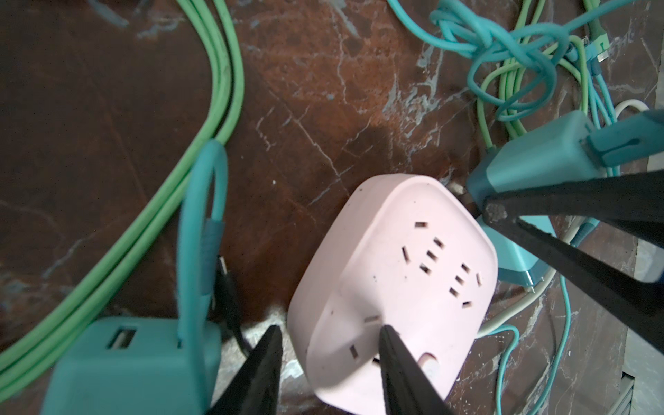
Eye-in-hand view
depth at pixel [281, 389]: 113 millimetres
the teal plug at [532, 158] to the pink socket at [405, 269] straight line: 72 millimetres
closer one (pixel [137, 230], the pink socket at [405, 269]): Pixel [137, 230]
